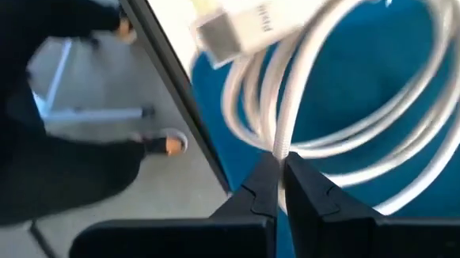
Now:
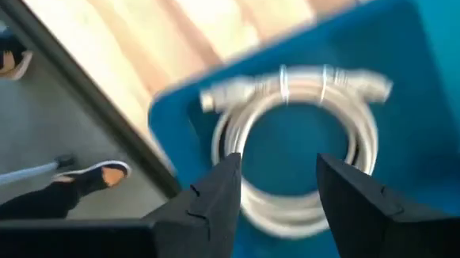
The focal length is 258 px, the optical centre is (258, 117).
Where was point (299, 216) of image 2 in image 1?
hidden
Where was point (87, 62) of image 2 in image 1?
[157, 0]
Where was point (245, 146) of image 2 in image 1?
[298, 114]
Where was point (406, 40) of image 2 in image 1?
out of view
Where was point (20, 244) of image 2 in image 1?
on the gripper
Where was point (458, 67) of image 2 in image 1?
out of view
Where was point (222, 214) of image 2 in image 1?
on the gripper
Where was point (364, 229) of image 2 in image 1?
on the gripper
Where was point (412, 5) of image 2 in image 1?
out of view
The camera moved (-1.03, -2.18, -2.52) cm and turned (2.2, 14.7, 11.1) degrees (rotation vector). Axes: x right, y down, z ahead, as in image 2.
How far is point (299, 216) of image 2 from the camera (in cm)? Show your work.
In image 1: hidden, so can't triangulate
Estimated depth ≈ 22.8 cm
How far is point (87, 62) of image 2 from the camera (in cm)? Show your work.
In image 1: (157, 0)
Lens distortion: small
Without the rotation = (157, 0) rotated by (-2.2, -14.7, -11.1) degrees = (49, 25)
Parallax in x = 49 − 87 = -38 px
Pixels from centre = 49 − 258 = -209 px
Depth = (focal length × move right − pixels from centre × move ahead) / parallax = (258 × (-1.03) − (-209) × (-2.52)) / (-38) = (-265.74 − 526.68) / (-38) = -792.42 / (-38) = 20.9 cm
